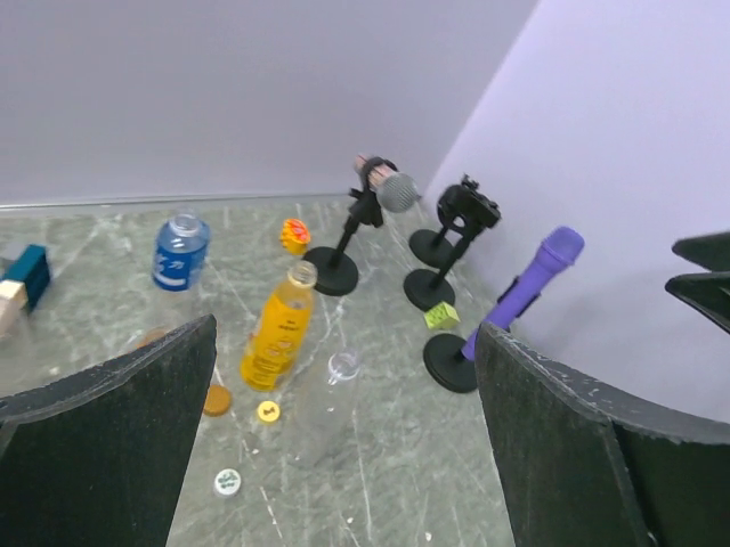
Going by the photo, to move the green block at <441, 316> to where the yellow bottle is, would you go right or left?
left
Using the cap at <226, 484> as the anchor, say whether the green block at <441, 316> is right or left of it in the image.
right
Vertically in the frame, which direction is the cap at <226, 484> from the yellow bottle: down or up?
down
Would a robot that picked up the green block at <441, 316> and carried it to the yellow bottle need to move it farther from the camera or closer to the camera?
closer
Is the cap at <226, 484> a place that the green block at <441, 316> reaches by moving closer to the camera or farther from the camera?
closer
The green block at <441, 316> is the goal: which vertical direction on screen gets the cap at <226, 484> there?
up
